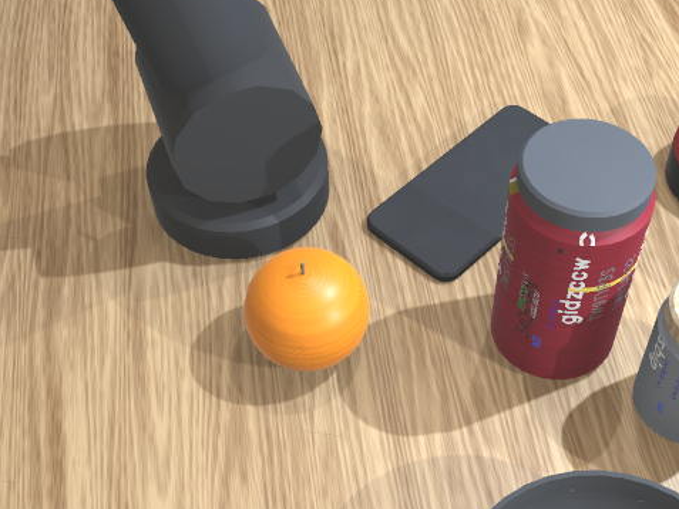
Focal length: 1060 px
Let me know the depth of the phone at <457, 198>. Reply in plain English.
Around 71.2 centimeters.

What depth does the camera see pixel <628, 312> at? Reply in plain English.
I'd say 65.7 centimeters.

Estimate how far from the lens pixel <13, 331> is. Reply in plain English.
About 66.4 centimeters.

Roughly how far is the phone at <457, 198> from pixel <449, 277> in the actual scene? Reply in plain English.
roughly 6.7 centimeters

How far is pixel <514, 306> from where the picture was taken? Reply in plain English.
Pixel <514, 306> sits about 59.0 centimeters away.

Looking at this photo, is pixel <94, 162> farther from the camera than pixel <587, 491>? True or false?
True.

Please tell me whether pixel <449, 277> or pixel <654, 366> is farther from the camera. Reply in plain English.
Pixel <449, 277> is further away.

